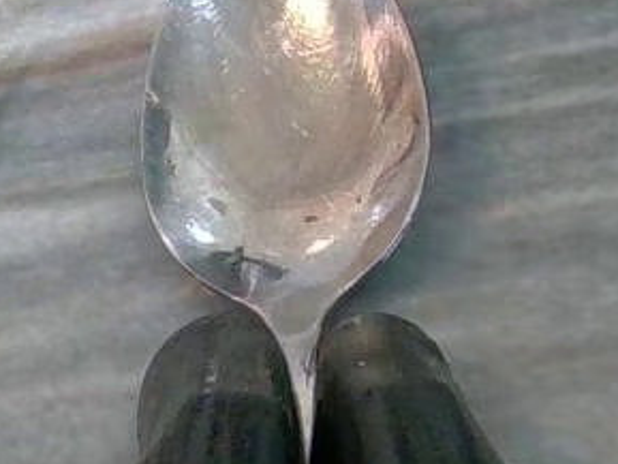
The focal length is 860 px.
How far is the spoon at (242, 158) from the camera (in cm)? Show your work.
Physical size: about 4.4 cm
Endpoints: (142, 151), (423, 173)
Size in the image = sqrt((423 - 142)^2 + (173 - 151)^2) = 282 px
Depth = focal length * physical size / size in the image = 860 * 4.4 / 282 = 13.4 cm
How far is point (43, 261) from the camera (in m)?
0.136
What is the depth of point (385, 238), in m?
0.121
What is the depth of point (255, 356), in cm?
8.8
